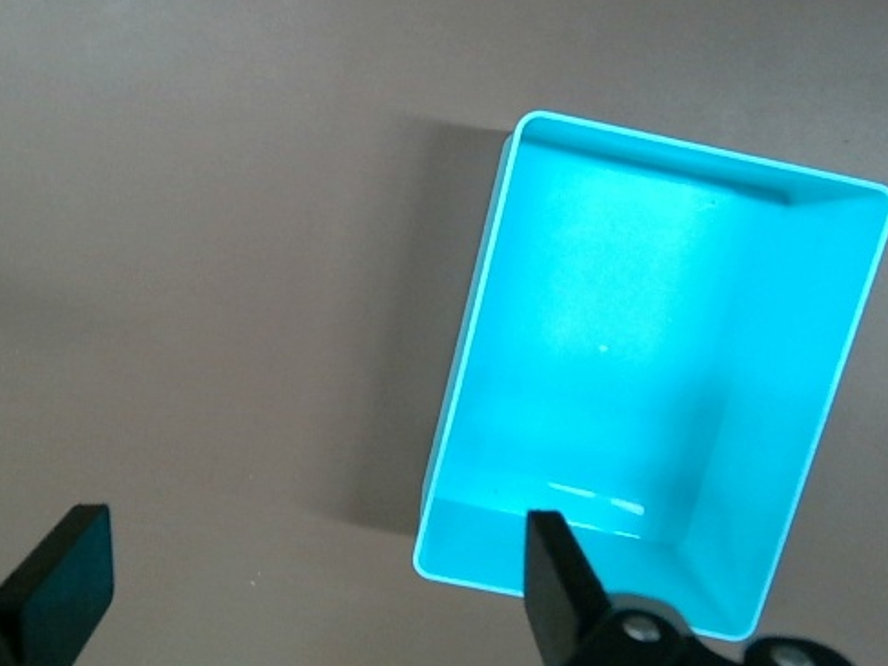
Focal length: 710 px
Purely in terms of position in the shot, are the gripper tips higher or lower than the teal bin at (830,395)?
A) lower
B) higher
A
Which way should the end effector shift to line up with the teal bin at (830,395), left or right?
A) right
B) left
A
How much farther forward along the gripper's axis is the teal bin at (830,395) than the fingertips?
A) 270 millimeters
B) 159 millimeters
A
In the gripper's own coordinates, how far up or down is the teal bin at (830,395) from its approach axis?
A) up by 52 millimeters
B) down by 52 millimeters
B
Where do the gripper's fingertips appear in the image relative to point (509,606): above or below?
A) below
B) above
B
